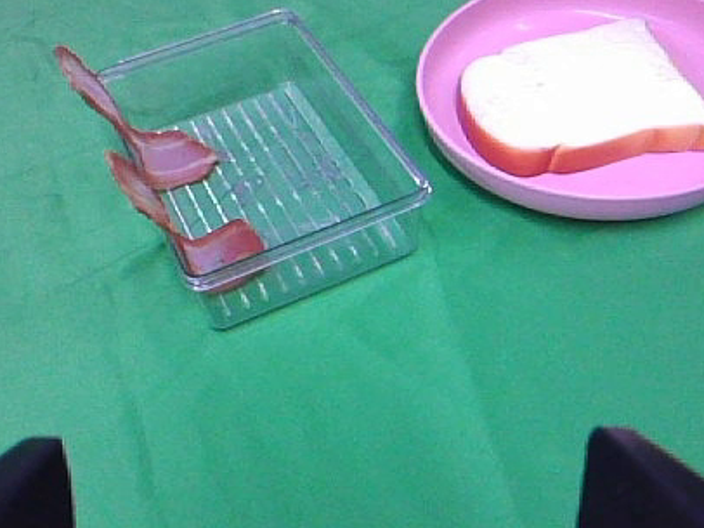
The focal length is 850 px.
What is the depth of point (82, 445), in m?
0.407
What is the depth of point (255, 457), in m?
0.396
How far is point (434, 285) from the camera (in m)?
0.453
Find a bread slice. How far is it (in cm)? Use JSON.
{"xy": [590, 98], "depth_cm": 49.8}
